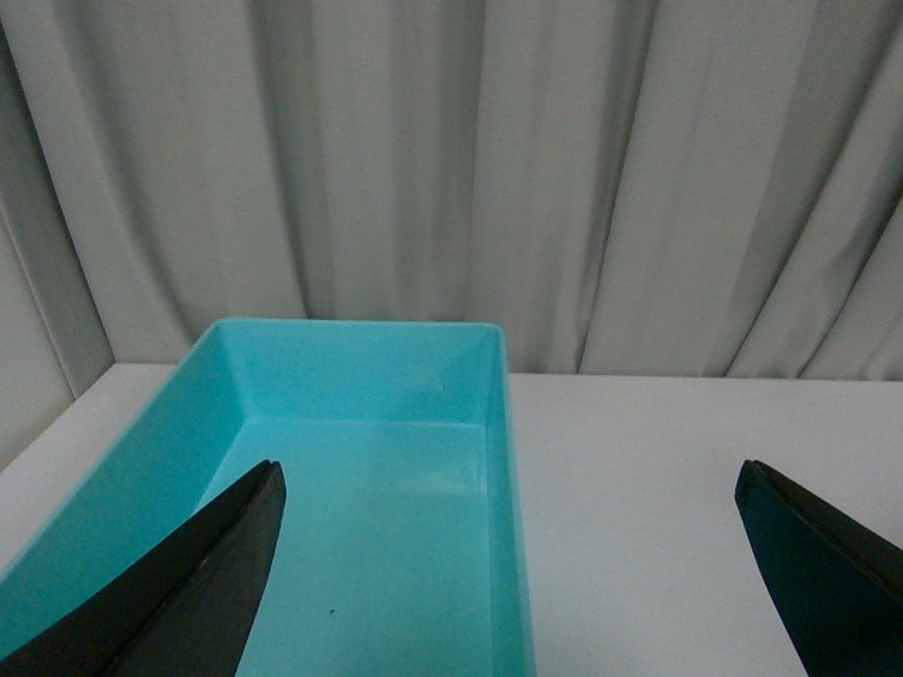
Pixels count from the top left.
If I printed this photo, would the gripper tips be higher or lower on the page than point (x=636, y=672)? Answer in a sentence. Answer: In the photo, the gripper tips appear higher than point (x=636, y=672).
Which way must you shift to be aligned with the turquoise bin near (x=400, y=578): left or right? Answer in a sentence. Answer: In this image, the turquoise bin sits on the gripper's left.
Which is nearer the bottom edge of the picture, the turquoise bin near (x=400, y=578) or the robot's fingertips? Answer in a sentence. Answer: The turquoise bin near (x=400, y=578) is closer to the bottom edge than the robot's fingertips.
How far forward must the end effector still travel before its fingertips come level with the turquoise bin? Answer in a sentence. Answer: Along where the gripper points, the separation between its tips and the turquoise bin is 16.5 centimetres.
